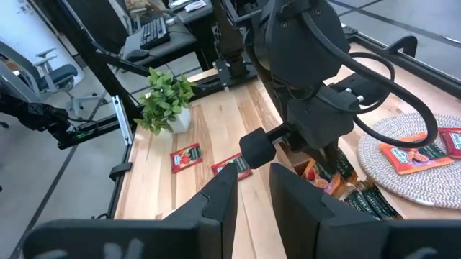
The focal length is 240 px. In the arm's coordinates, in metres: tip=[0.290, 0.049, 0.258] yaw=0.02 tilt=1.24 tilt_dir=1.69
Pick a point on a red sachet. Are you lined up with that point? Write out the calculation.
Red sachet: pixel (450, 133)
Going straight down, the gripper lands: below the image
Gap right in the image ~ 0.286 m
Gap up in the image ~ 0.214 m
Image right, in the arm's axes = (cos(yaw), sin(yaw)) = (cos(0.02), sin(0.02)) = (1.000, 0.020)
Image up, in the arm's axes = (-sin(yaw), cos(yaw)) = (-0.020, 1.000)
Move = gap right * image right + gap up * image up = 0.286 * (1.000, 0.020) + 0.214 * (-0.020, 1.000) = (0.282, 0.220) m
New position = tip + move = (0.290, 0.049) + (0.282, 0.220) = (0.572, 0.269) m
Distance to move = sqrt(0.282**2 + 0.220**2) = 0.358 m
Lined up (within 0.02 m)? 0.358 >= 0.02, so no
